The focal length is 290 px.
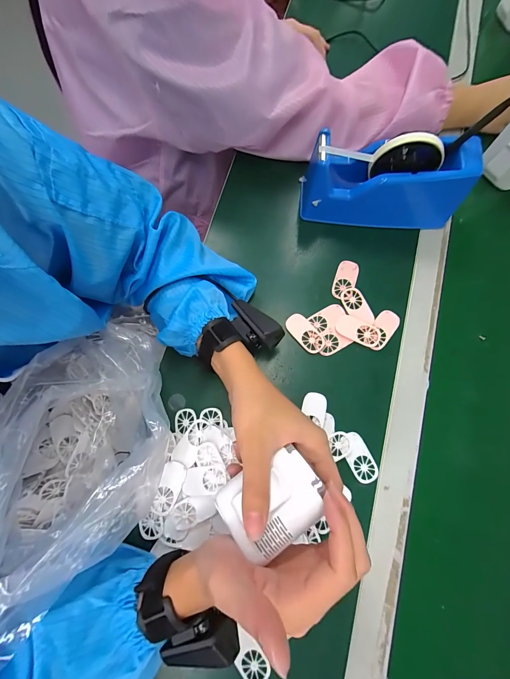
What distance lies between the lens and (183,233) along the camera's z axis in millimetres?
361

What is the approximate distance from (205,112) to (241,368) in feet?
1.130

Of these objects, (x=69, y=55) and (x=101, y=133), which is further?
(x=101, y=133)

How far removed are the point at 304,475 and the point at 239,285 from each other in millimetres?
229

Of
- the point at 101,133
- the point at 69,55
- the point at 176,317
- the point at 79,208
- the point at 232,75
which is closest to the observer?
the point at 79,208

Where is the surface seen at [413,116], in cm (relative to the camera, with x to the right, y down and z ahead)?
(21.0, -29.7, 39.1)

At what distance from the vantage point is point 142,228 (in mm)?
317

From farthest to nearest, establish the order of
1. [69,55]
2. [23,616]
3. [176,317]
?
[69,55]
[176,317]
[23,616]

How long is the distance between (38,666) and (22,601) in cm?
10.1

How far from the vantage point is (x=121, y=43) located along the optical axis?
344 millimetres

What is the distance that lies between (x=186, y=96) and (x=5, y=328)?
1.146ft

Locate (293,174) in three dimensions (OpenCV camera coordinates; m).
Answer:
(0.059, -0.249, 0.444)

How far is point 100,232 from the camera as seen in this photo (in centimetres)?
27.6

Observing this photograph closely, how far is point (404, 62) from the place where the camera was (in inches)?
16.04

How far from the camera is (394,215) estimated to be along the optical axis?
401 mm

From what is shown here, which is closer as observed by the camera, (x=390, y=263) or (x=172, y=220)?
(x=172, y=220)

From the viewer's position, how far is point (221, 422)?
35.7 cm

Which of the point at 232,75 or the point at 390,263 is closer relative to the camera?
the point at 232,75

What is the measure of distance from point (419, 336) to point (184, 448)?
0.327 metres

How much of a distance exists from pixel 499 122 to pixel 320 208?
0.992 feet

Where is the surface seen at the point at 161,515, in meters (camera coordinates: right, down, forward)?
(-0.104, 0.197, 0.329)

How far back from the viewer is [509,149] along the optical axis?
15.72 inches

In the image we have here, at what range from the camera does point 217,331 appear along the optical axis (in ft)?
1.008
